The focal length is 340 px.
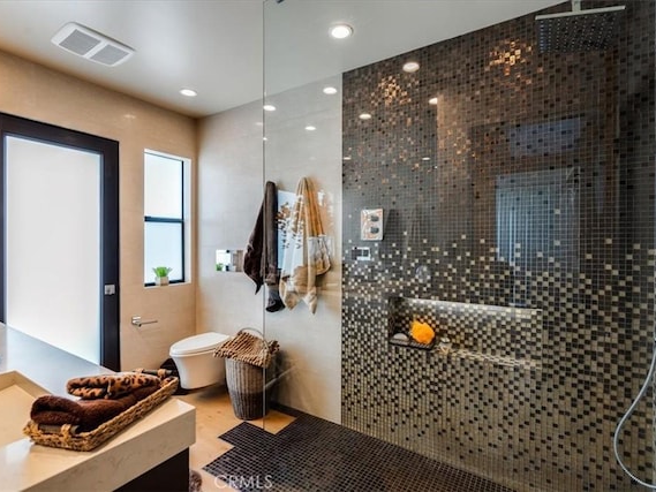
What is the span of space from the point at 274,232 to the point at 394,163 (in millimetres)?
1091

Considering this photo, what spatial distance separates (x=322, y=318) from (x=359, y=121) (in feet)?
4.85

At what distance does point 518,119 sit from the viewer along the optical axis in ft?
6.34

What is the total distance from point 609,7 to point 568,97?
40 cm

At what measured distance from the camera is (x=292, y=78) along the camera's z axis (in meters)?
2.55

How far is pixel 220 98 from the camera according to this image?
305 cm

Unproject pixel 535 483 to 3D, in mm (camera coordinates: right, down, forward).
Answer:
(1124, 1289, 1869)

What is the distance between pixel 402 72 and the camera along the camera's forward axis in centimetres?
229

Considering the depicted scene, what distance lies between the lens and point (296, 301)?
2.69 metres

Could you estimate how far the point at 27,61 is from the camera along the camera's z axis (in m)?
2.38

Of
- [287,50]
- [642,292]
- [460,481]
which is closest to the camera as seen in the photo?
[642,292]

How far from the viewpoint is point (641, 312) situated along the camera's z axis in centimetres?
165

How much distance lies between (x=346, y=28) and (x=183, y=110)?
6.39ft

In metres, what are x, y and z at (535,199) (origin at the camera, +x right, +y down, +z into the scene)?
(1.14, -0.25, 1.89)

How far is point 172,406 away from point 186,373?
86.8 inches

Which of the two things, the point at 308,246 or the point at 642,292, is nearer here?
the point at 642,292

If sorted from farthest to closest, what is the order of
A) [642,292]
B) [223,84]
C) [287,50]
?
[223,84], [287,50], [642,292]

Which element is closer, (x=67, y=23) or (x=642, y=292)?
(x=642, y=292)

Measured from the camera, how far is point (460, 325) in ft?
7.05

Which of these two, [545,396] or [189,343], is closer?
[545,396]

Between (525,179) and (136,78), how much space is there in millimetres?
2845

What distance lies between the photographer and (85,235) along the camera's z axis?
2.79m

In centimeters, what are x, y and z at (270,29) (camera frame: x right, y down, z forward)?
(-36, -135, 213)
